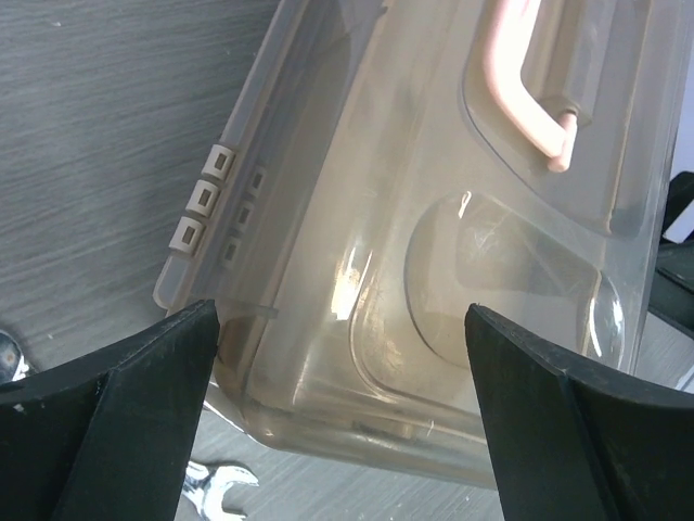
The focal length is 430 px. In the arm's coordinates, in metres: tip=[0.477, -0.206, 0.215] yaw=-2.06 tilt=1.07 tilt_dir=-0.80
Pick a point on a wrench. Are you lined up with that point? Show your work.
Wrench: pixel (208, 482)
Spot straight below the gripper: (340, 310)
Offset right in the image ≈ 0.000 m
Offset up in the image ≈ -0.126 m
Image right, in the arm's axes = (cos(yaw), sin(yaw)) = (cos(-2.06), sin(-2.06)) = (-0.470, -0.883)
Image up, in the arm's axes = (-sin(yaw), cos(yaw)) = (0.883, -0.470)
Move = offset right × image right + offset up × image up = 0.000 × (-0.470, -0.883) + (-0.126) × (0.883, -0.470) = (-0.111, 0.059) m
Target = tip + move = (0.477, -0.206) + (-0.111, 0.059) = (0.366, -0.147) m
Distance to move = √((-0.111)² + 0.059²) = 0.126 m
Lined up (within 0.02 m)? 0.126 ≥ 0.02, so no
